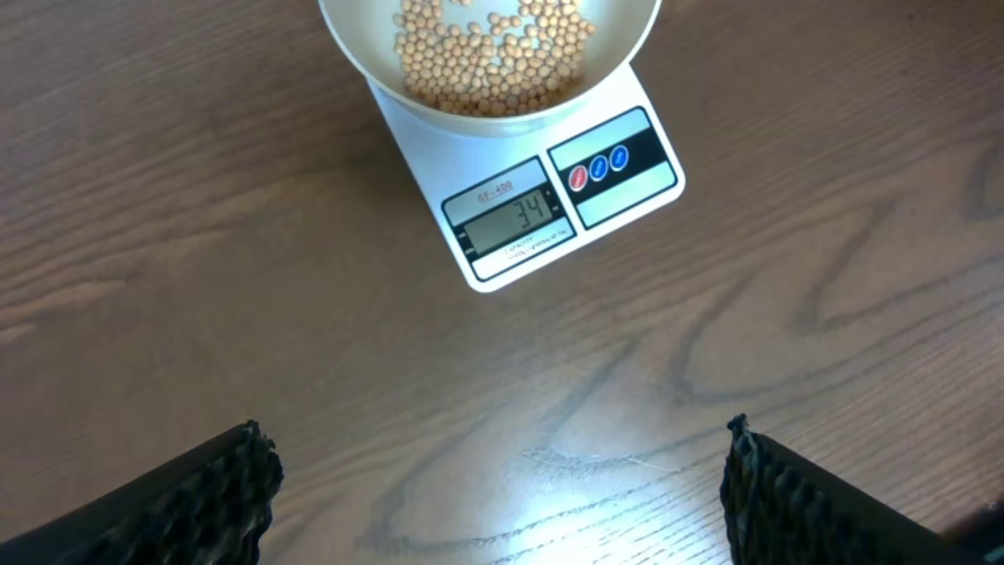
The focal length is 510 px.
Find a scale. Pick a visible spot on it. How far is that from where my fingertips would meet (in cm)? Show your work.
Where the fingertips would meet: pixel (501, 463), depth: about 9.5 cm
Scale: pixel (531, 193), depth: about 31.3 cm
Forward = object depth - fingertip depth = 31.3 - 9.5 = 21.8 cm
Right of the fingertips: about 1.6 cm
Down from the fingertips: about -8.8 cm
Distance = sqrt(forward^2 + right^2 + down^2) = sqrt(21.8^2 + 1.6^2 + (-8.8)^2) = 23.6 cm
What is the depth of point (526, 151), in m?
0.313
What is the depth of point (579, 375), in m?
0.321
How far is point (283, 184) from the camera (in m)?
0.330
